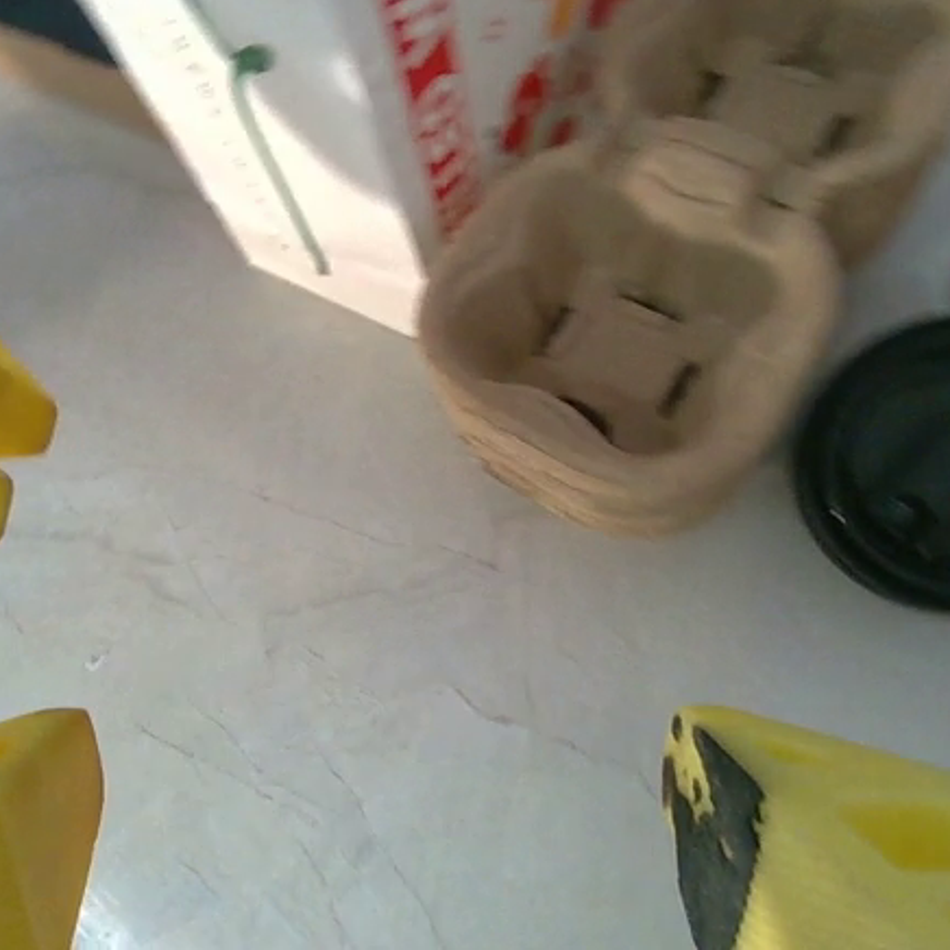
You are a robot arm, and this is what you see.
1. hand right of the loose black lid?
no
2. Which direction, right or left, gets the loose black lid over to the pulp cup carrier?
left
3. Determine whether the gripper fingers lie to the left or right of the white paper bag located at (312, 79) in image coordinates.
right
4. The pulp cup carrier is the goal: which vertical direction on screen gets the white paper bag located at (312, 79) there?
down
